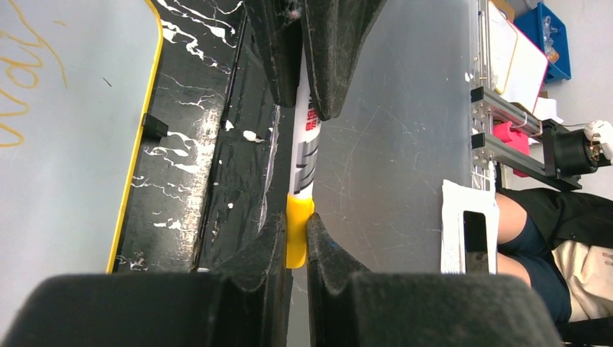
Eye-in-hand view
Roughly how far is the spot at pixel column 421, row 266 from the spot at pixel column 531, row 276 in the actual scene (centimetres)?

Best guess: 39.6 cm.

Could you estimate how far the spot at pixel column 421, row 266 is from the camera (centimetres)?

The camera is 51.6 cm from the spot at pixel column 421, row 266.

Say the depth of the spot at pixel column 184, row 163. I need it in centimetres.

Around 34.4 cm.

In this image, which is closer: the spot at pixel column 334, row 85 or the spot at pixel column 567, row 61?

The spot at pixel column 334, row 85 is nearer.

Is the spot at pixel column 35, row 84 less than 10 cm out from the lens? (yes/no)

No

What distance is there between the spot at pixel column 184, row 163 and the spot at pixel column 35, row 84 (centimetres)?

Looks like 16.0 cm.

In terms of distance to the camera, which is greater: the spot at pixel column 408, row 44 or the spot at pixel column 531, row 276?

The spot at pixel column 531, row 276 is deeper.

